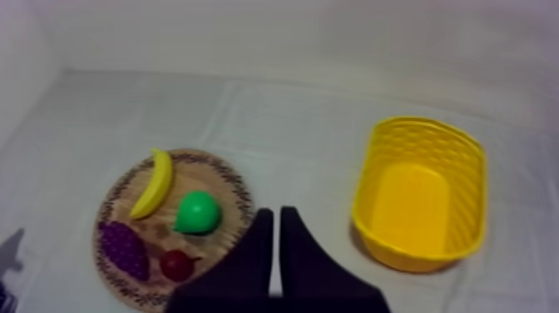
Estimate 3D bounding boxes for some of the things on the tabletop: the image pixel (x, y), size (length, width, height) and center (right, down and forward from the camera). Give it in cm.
- yellow plastic basket: [419, 202], [22.3, 18.3, 10.6], [20.3, 5.9, 43.5] cm

